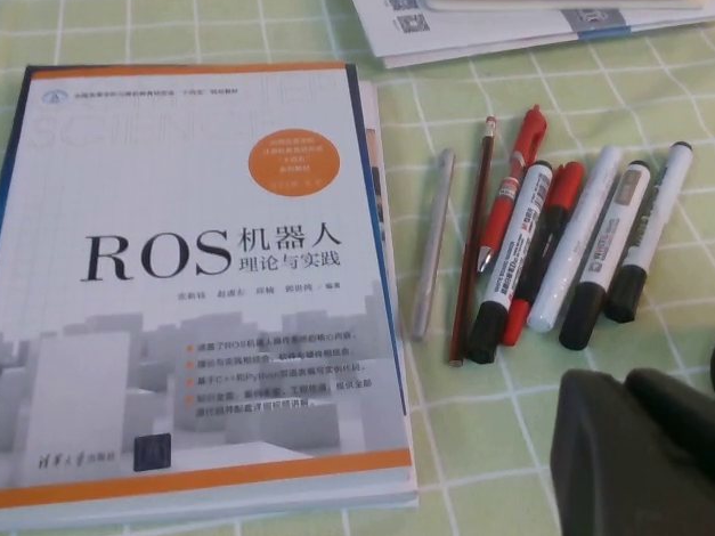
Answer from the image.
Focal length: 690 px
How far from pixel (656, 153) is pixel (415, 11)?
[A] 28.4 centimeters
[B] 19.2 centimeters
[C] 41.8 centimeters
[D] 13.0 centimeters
B

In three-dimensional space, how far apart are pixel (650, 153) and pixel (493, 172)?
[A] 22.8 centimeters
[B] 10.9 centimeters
B

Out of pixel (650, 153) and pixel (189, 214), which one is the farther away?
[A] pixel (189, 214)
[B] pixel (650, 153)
B

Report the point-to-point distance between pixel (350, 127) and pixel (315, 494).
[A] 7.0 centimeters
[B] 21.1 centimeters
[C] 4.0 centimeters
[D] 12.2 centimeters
B

